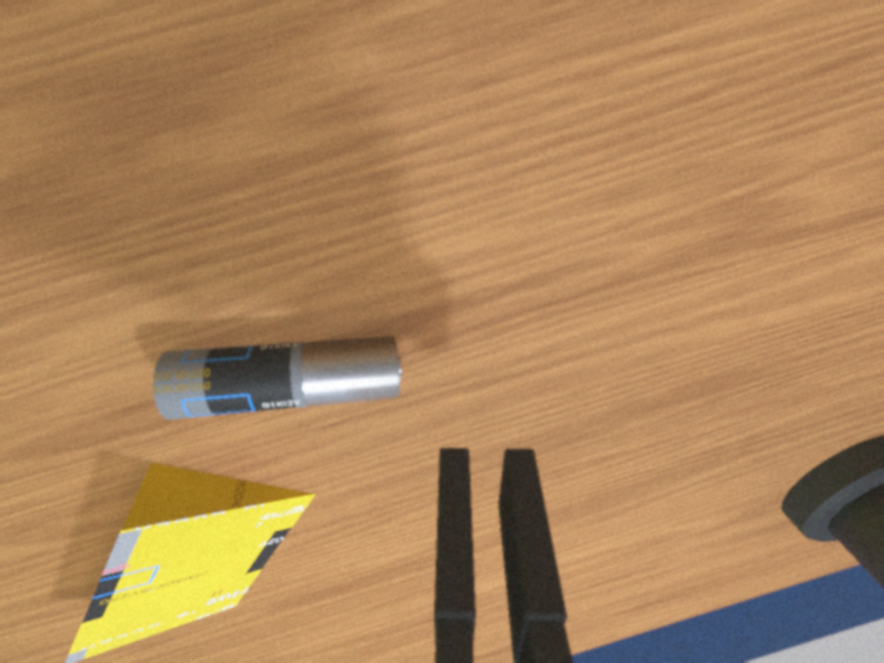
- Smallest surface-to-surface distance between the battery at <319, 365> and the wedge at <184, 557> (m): 0.04 meters
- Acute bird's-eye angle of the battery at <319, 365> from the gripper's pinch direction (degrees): 3°
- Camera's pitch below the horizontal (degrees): 53°
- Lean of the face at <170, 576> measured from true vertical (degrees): 67°
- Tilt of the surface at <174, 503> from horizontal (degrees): 90°
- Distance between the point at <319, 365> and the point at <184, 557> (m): 0.11 meters
